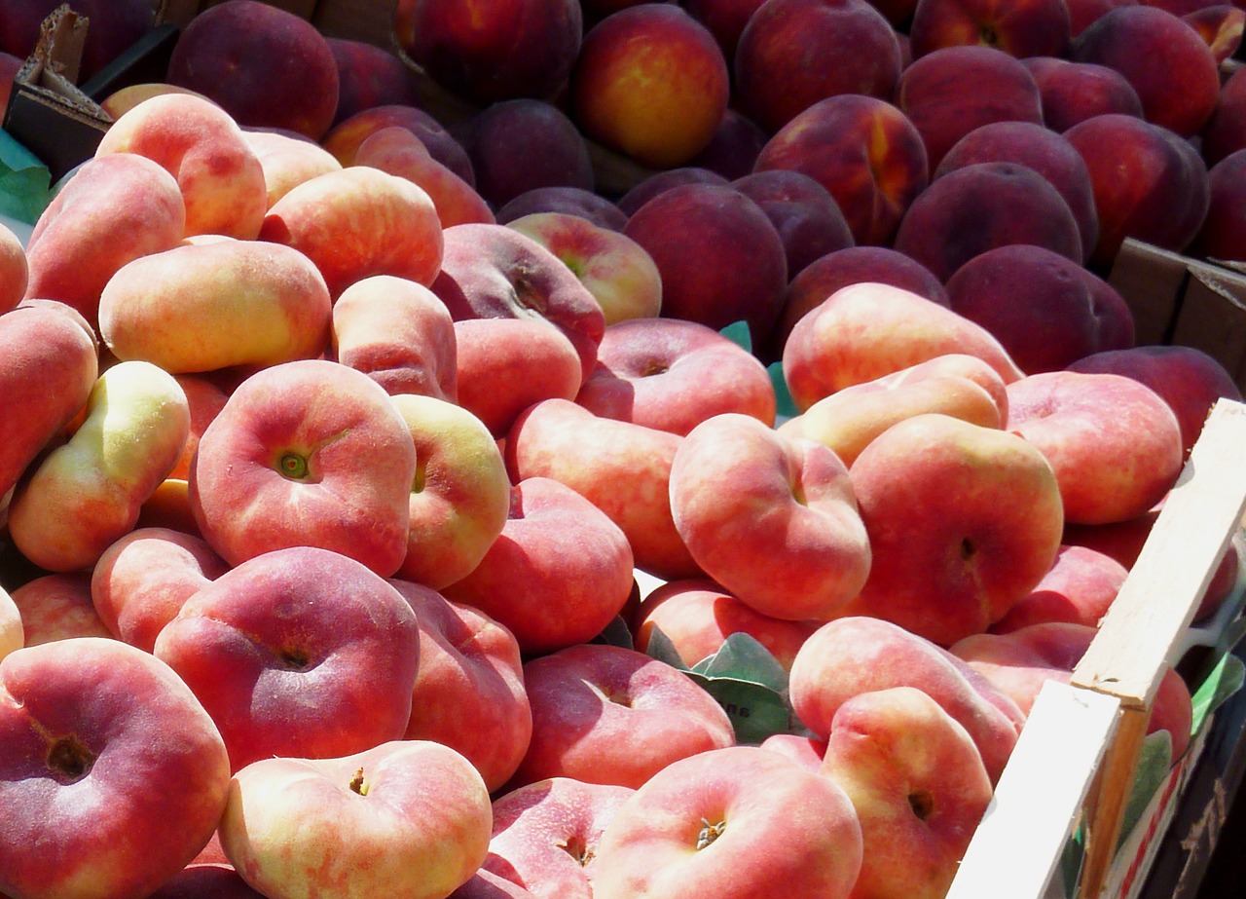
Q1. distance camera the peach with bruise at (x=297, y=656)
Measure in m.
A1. 0.584 metres

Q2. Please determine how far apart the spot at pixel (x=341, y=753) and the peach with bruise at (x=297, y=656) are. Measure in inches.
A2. 1.2 inches

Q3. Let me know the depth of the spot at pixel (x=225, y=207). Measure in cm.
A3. 78.7 centimetres

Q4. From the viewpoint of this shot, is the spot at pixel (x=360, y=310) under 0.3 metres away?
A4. No

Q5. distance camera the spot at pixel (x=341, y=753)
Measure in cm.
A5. 57.4 centimetres

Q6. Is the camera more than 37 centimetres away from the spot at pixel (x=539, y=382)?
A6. Yes

